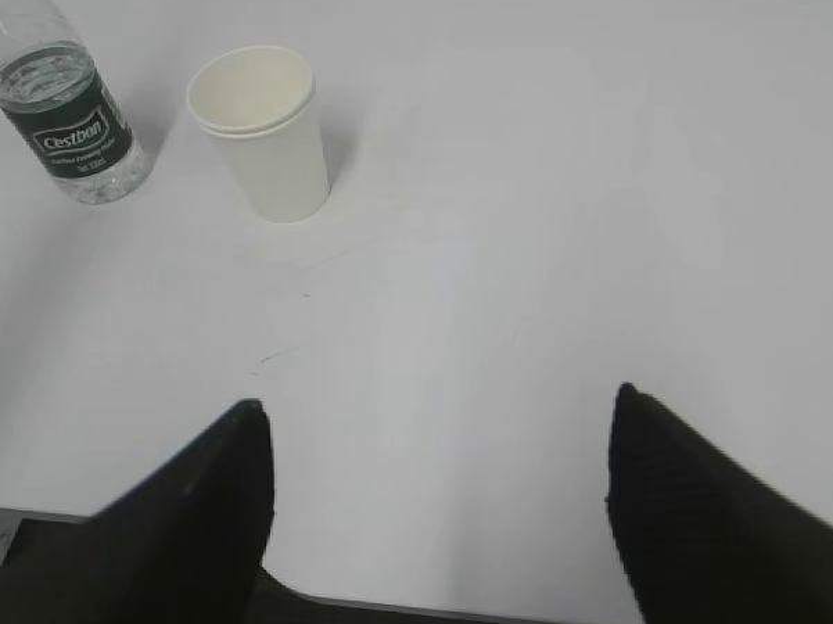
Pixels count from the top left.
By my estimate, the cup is 36.5 cm from the camera.
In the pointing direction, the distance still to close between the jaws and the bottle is 32.0 cm.
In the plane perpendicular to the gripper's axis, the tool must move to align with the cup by 8.9 cm left and 0.4 cm up.
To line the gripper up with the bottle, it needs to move 21.3 cm left.
